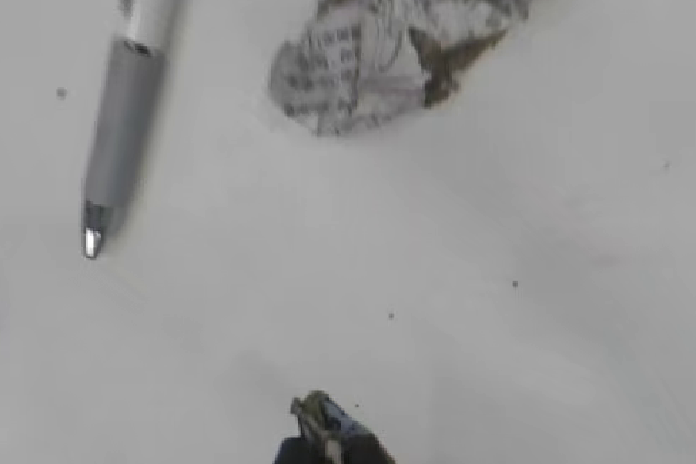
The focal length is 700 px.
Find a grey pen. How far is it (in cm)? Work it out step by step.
Location: (140, 44)
Endpoints: (97, 120), (147, 130)
Apparent span = sqrt((147 - 97)^2 + (130 - 120)^2) = 51 px
Real span: about 1.2 cm
Distance from the camera = focal length * real span / apparent span = 700 * 1.2 / 51 = 16.5 cm
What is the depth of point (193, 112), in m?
0.18
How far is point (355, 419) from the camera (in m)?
0.20
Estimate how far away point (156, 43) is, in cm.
16.9
